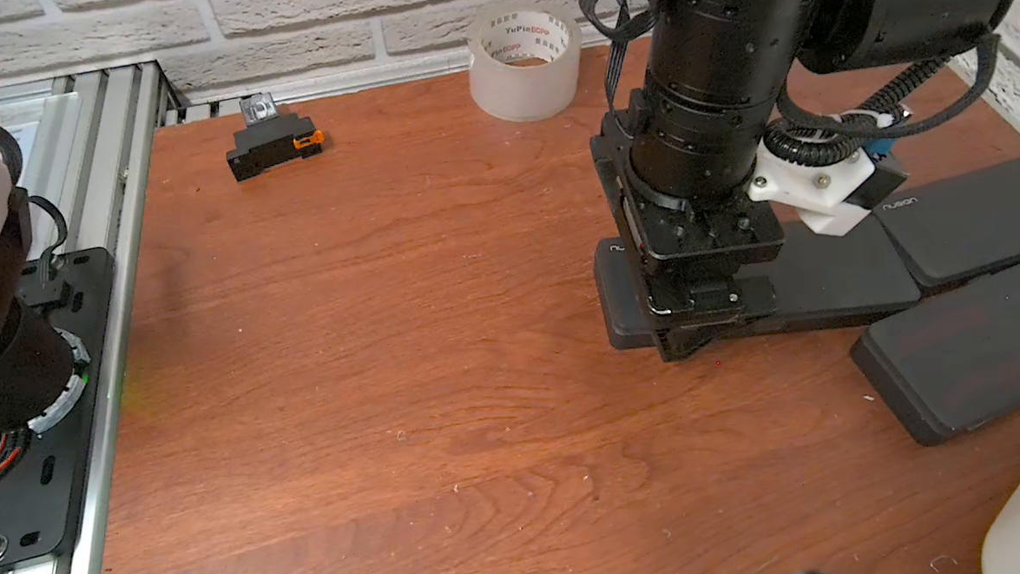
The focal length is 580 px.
Ignore everything else; how wide is the tape roll (centimeters)? Tell me briefly.
Answer:
8.9 cm wide.
From where this photo was taken, how far away is the tape roll (centimeters)? Tell me briefly.
Answer:
The camera is 53.1 cm from the tape roll.
